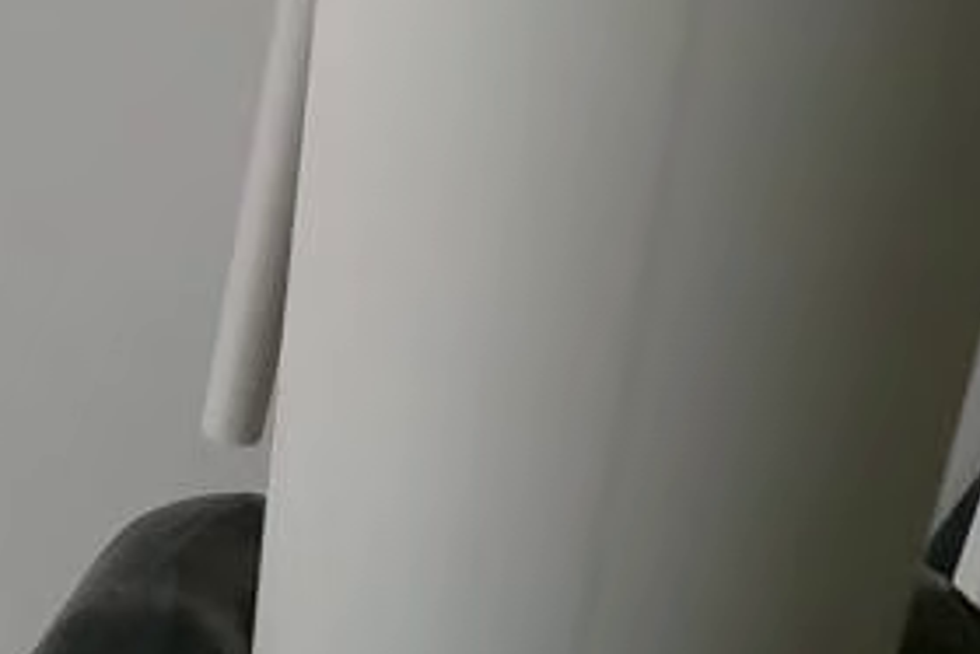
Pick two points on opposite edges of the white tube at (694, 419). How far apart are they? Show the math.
True span ~ 2.8 cm
Edges: (283, 379), (941, 444)
Span in pixels = sqrt((941 - 283)**2 + (444 - 379)**2) = 661 px
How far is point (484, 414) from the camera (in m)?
0.058
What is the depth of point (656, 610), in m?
0.058
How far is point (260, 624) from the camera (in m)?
0.066
